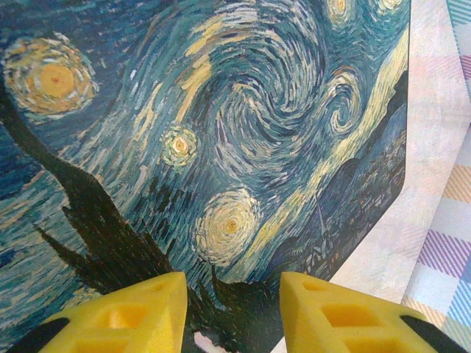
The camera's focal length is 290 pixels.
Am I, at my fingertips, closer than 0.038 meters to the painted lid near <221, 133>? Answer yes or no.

No.

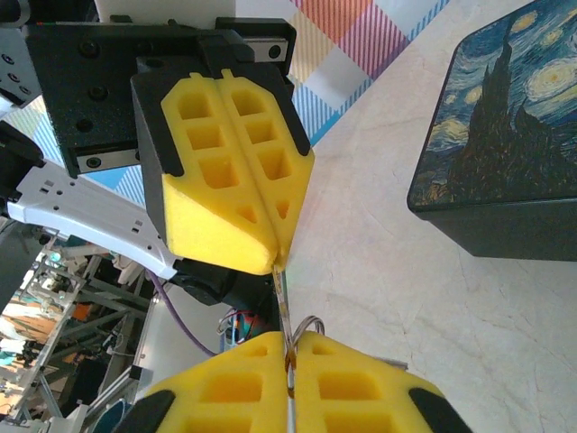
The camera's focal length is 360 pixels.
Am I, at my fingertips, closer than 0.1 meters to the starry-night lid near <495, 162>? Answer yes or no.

No.

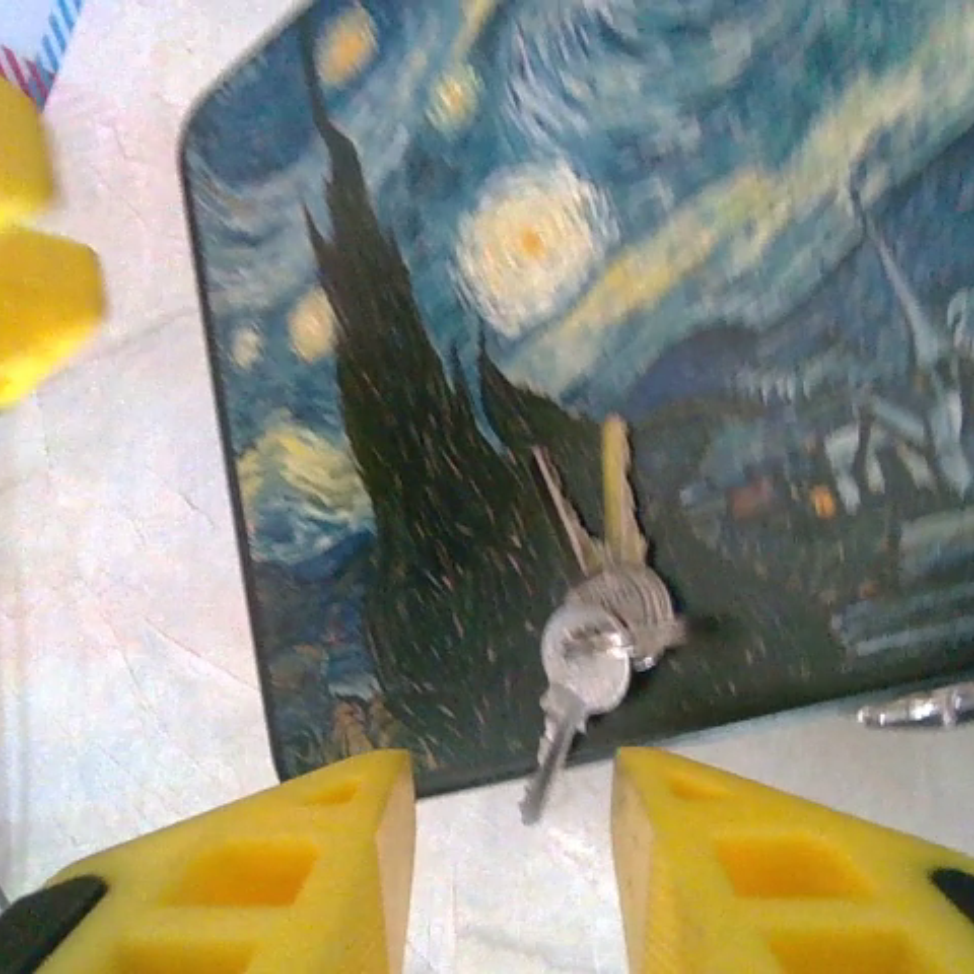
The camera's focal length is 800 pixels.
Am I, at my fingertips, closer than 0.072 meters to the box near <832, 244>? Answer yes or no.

No.

